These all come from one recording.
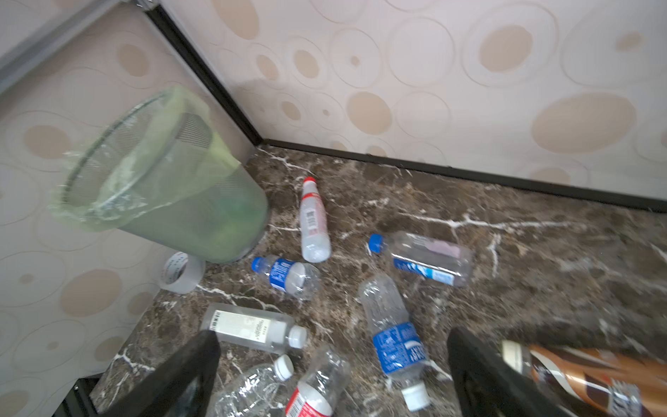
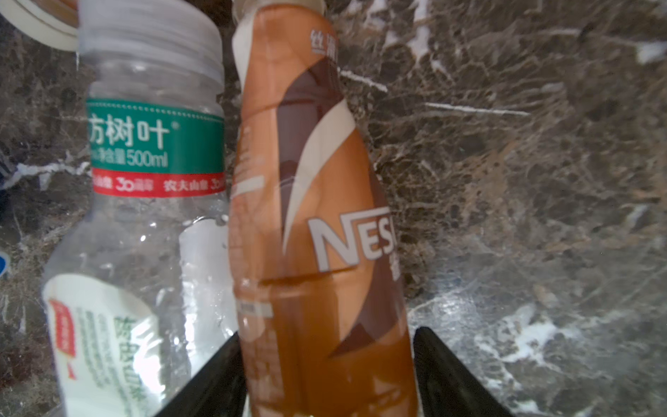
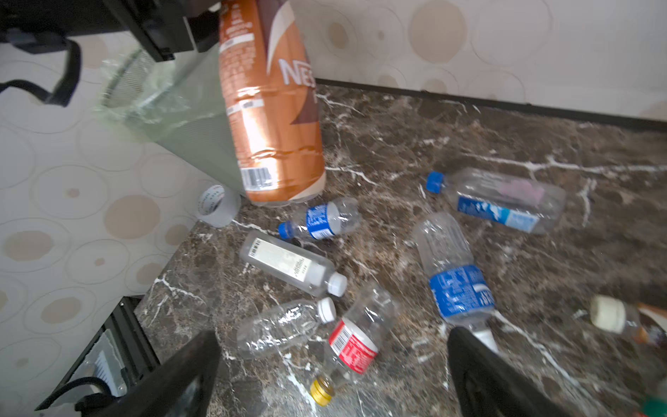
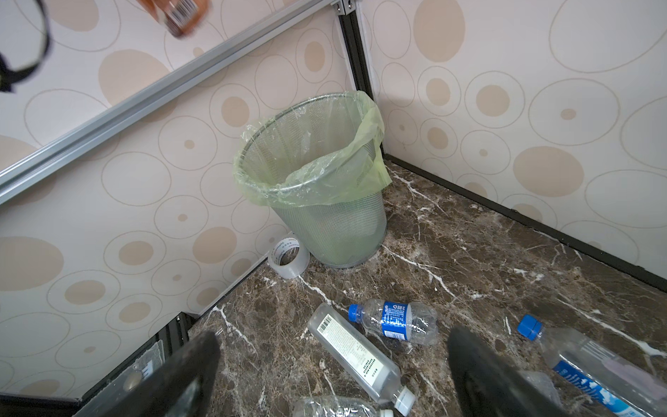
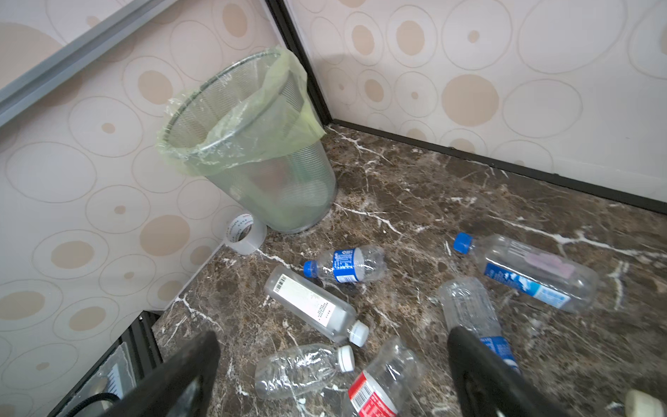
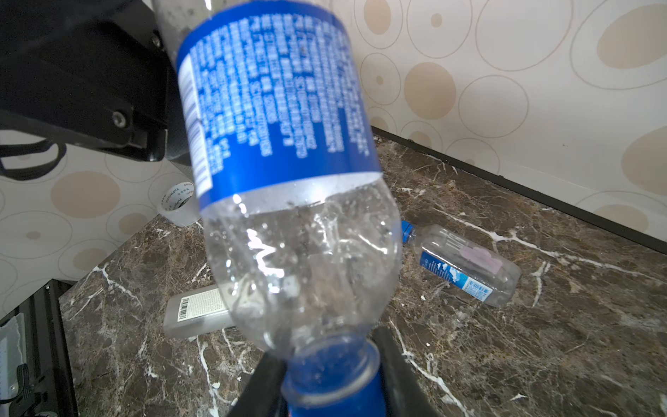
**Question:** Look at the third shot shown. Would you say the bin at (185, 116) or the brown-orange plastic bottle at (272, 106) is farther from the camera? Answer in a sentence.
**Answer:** The farther one is the bin.

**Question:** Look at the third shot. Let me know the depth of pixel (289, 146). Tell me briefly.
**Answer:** Around 5.6 inches.

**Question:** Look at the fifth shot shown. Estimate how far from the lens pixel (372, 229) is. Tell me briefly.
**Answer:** Maybe 19.6 inches.

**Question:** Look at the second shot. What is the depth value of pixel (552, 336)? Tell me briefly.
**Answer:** Roughly 4.2 inches from the viewpoint.

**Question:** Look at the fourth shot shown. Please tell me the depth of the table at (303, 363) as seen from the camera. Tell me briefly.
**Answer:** 18.3 inches or so.

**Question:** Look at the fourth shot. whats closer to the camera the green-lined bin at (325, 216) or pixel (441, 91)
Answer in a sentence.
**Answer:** I'd say the green-lined bin at (325, 216).

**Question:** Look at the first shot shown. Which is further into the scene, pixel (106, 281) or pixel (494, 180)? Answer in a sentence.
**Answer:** Pixel (106, 281) is further.

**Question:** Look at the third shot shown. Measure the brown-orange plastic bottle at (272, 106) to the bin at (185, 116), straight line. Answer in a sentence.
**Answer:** I'd say 10.2 inches.

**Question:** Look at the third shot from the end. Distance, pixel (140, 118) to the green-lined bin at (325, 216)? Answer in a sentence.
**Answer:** My estimate is 14.4 inches.

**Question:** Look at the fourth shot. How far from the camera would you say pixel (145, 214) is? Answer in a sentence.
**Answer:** The depth is 19.2 inches.

